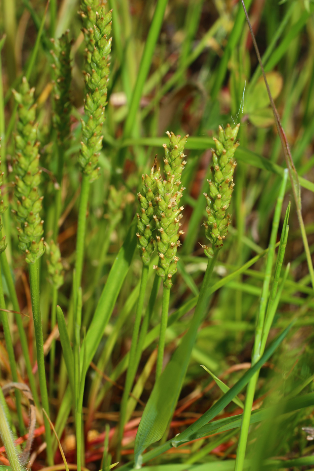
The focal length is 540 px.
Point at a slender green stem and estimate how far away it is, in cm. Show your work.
Position in the image: (39, 351)
Edges: (32, 263), (50, 464)
Size in pixels = sqrt((50 - 32)^2 + (464 - 263)^2) = 202 px
True size ≈ 3.7 cm
Depth = focal length * true size / size in pixels = 540 * 3.7 / 202 = 9.9 cm
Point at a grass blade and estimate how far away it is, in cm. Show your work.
Position in the image: (224, 387)
Edges: (201, 364), (243, 408)
Size in pixels = sqrt((243 - 201)^2 + (408 - 364)^2) = 61 px
True size ≈ 1.1 cm
Depth = focal length * true size / size in pixels = 540 * 1.1 / 61 = 9.7 cm
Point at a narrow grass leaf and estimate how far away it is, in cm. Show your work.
Position in the image: (231, 391)
Edges: (177, 445), (292, 322)
Size in pixels = sqrt((292 - 177)^2 + (445 - 322)^2) = 168 px
True size ≈ 2.7 cm
Depth = focal length * true size / size in pixels = 540 * 2.7 / 168 = 8.7 cm
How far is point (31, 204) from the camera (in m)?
0.086
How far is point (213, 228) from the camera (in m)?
0.089
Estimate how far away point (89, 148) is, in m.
0.099
